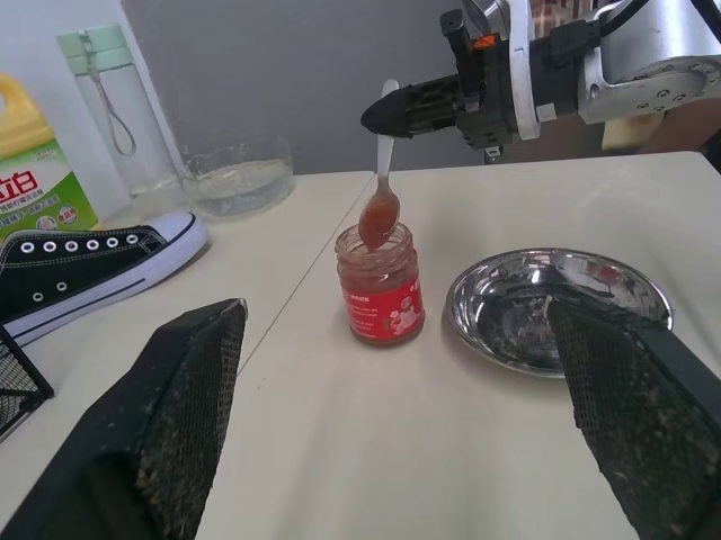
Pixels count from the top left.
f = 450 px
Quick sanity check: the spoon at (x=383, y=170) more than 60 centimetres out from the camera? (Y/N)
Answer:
N
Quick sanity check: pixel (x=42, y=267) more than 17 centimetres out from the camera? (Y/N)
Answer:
Y
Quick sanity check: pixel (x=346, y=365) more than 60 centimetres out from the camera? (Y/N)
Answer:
N
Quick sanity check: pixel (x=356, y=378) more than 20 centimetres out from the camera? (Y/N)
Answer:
Y
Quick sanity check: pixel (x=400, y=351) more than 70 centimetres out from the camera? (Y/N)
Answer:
N
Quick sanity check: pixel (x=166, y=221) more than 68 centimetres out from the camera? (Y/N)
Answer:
N
